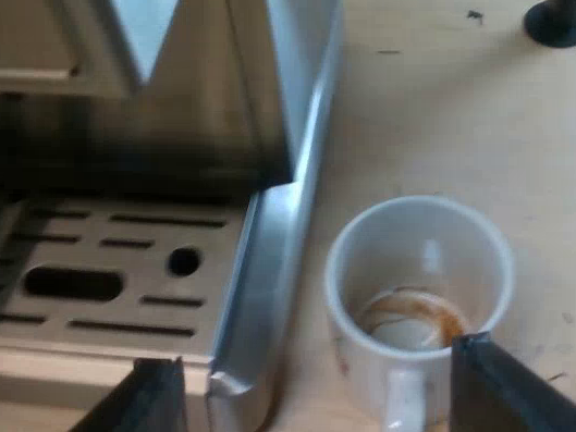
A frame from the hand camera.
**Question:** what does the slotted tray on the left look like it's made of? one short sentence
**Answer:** It looks like brushed metal, probably stainless steel.

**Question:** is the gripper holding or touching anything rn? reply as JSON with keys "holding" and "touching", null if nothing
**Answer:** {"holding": null, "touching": null}

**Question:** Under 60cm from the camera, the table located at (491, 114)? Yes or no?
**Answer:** yes

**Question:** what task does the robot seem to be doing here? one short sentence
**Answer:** It seems to be moving in to pick up the used white cup beside the coffee machine.

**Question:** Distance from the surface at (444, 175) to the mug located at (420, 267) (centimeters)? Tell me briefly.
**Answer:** Around 10.8cm.

